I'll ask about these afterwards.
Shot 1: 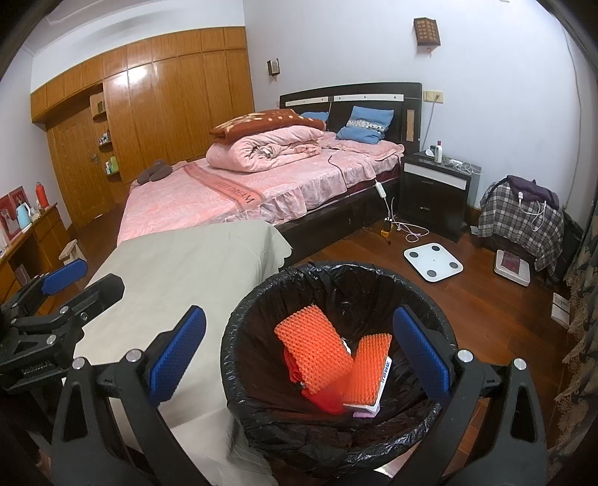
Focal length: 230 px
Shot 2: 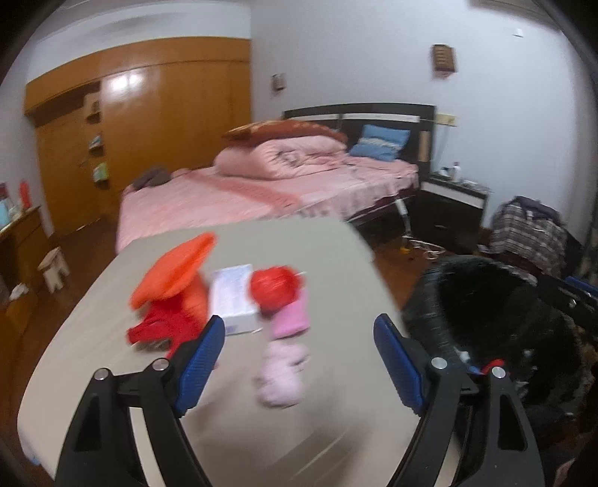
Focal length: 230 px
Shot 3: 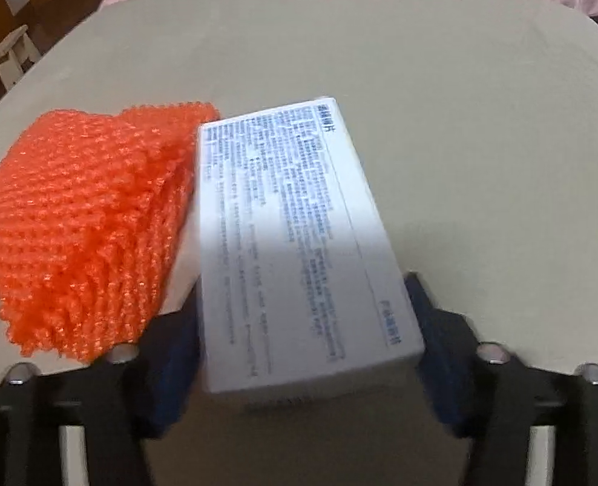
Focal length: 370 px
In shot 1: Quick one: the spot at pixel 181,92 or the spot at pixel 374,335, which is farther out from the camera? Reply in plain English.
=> The spot at pixel 181,92 is further.
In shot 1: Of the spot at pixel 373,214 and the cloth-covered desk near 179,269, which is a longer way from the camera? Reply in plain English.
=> The spot at pixel 373,214.
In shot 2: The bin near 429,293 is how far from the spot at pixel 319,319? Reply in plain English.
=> Approximately 0.14 metres.
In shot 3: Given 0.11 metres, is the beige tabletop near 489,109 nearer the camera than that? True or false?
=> false
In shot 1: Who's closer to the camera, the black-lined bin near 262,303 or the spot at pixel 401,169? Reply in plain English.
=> Going with the black-lined bin near 262,303.
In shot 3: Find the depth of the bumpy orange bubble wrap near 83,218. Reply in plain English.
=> 0.12 metres or so.
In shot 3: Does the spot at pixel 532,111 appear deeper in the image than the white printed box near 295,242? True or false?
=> true
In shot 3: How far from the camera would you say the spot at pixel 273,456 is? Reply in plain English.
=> The spot at pixel 273,456 sits about 0.10 metres away.
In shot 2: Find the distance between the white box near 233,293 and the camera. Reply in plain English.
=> 0.28 metres.
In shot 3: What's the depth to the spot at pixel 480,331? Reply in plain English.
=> Around 0.11 metres.
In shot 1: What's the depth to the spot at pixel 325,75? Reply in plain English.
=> Looks like 1.89 metres.
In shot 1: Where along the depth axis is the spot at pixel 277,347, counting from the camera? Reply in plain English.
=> It's about 0.38 metres away.
